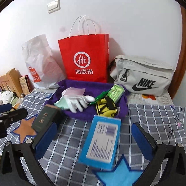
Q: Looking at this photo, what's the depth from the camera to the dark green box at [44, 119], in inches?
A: It's about 10.6 inches away.
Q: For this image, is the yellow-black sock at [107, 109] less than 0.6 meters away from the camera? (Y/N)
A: Y
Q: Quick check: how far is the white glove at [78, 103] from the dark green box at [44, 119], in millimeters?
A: I get 148 millimeters.
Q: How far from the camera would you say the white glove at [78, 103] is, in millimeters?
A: I'd say 350 millimeters.
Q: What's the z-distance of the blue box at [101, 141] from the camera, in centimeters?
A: It's 20.9 centimeters away.
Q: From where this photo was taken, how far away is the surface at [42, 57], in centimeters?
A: Looks like 35.9 centimeters.
